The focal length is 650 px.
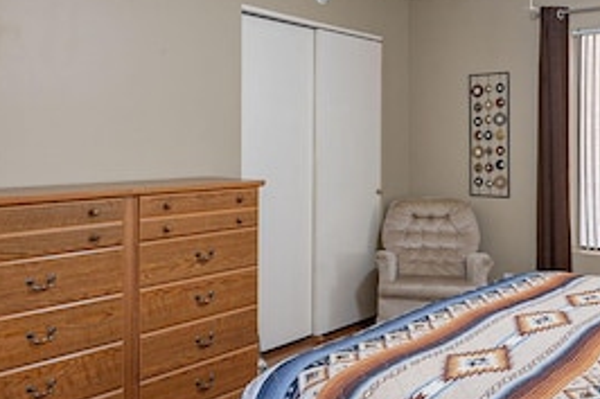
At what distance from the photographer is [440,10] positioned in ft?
16.2

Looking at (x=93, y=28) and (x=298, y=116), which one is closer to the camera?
(x=93, y=28)

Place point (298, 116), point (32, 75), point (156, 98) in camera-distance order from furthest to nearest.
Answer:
1. point (298, 116)
2. point (156, 98)
3. point (32, 75)

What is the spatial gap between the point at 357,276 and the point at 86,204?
8.55 ft

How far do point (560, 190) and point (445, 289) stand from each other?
103 centimetres

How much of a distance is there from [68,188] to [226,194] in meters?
0.74

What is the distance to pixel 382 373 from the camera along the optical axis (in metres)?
1.70

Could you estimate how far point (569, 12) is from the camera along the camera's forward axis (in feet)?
14.1

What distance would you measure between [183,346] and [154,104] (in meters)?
1.23

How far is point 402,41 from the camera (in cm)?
509

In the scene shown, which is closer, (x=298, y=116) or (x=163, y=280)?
(x=163, y=280)

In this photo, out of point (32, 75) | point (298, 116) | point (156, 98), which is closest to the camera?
point (32, 75)

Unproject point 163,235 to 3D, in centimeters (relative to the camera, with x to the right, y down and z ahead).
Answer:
(-60, 15, 295)

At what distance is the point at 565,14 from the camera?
429cm

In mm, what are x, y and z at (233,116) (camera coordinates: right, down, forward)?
(-386, -496, 3819)

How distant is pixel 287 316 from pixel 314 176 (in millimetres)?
934

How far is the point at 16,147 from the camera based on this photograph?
2850 mm

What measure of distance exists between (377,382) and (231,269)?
174 cm

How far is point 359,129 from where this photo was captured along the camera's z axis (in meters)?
4.76

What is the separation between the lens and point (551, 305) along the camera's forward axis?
7.56 feet

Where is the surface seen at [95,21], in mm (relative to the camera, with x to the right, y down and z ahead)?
(-974, -859, 3106)

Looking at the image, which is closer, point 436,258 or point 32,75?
point 32,75

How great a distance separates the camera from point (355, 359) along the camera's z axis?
1798mm
